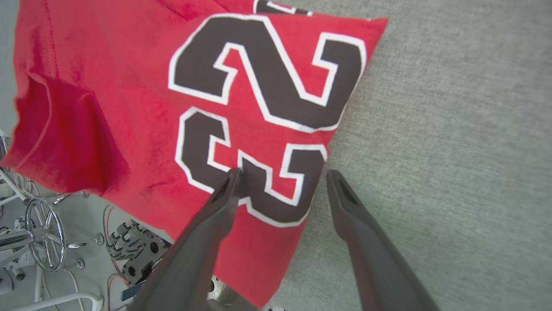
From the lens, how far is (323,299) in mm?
130

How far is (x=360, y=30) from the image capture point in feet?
0.288

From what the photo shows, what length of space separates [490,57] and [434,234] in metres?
0.084

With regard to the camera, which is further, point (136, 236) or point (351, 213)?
point (136, 236)

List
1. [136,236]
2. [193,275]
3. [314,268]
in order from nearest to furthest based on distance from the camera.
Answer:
[193,275] < [314,268] < [136,236]

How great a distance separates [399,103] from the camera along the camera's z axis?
101 mm

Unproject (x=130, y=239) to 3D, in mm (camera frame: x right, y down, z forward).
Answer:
(-309, 182, 442)

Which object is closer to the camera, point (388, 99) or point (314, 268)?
point (388, 99)

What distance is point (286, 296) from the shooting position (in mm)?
142

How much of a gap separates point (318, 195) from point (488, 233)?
8.0cm

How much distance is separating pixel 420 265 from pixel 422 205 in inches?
1.26

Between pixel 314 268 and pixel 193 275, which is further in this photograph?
pixel 314 268

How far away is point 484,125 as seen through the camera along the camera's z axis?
0.091 m

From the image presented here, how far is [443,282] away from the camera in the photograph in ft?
0.337

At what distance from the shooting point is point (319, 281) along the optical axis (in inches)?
5.07

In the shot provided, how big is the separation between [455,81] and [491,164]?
0.041 meters

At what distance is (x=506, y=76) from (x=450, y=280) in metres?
0.099

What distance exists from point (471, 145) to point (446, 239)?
0.046 metres

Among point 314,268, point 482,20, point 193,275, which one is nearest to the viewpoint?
point 193,275

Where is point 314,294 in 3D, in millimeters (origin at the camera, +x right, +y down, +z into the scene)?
(25, 88, 132)

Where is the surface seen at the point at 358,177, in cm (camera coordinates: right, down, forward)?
(4.4, 1.2, 11.1)

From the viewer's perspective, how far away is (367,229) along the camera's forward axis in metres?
0.072

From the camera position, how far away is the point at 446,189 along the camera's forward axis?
98 millimetres
